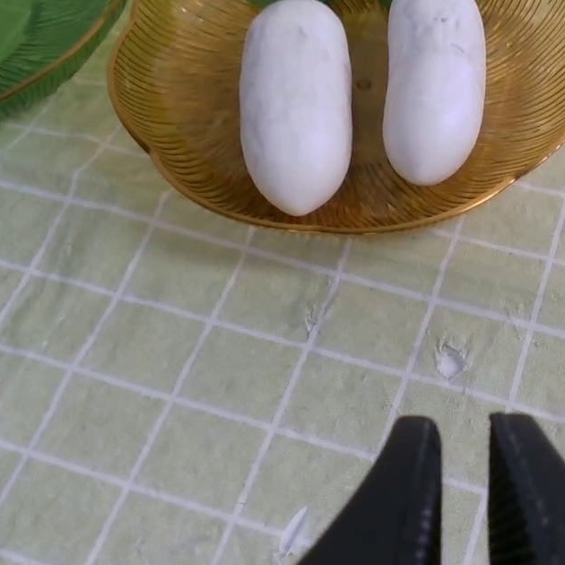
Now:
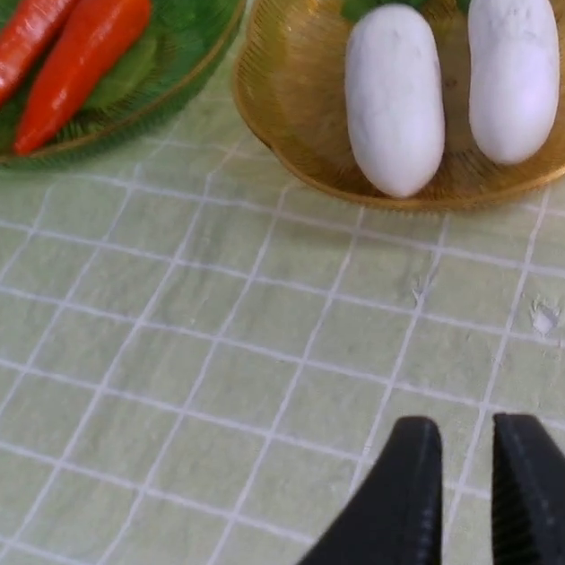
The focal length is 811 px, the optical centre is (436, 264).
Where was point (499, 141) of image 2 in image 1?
[413, 161]
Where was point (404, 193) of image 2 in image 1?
[301, 211]
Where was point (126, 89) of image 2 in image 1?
out of view
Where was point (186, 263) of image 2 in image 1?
[42, 274]
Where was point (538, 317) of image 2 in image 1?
[443, 358]
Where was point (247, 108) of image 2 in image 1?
[127, 100]
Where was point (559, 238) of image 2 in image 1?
[471, 269]
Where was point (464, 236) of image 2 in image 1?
[367, 261]
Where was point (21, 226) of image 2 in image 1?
out of view
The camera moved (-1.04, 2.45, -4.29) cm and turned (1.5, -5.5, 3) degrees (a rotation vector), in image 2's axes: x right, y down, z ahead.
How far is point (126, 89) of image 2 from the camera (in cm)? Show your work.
Same point in image 1: out of view, so can't triangulate
Depth by eye ≈ 53.1 cm
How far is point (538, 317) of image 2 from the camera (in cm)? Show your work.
Same point in image 1: (443, 358)
Lens distortion: small
Corrected for the turn = (443, 358) rotated by (-1.5, 5.5, -3) degrees = (527, 378)
Shift in y = 378 - 317 = 61 px
Pixels from centre = 378 - 264 = 114 px
Depth = (focal length × move down - pixels from centre × move ahead) / shift = (811 × 2.45 - 114 × (-4.29)) / 61 = (1986.95 - (-489.06)) / 61 = 2476.01 / 61 = 40.6 cm
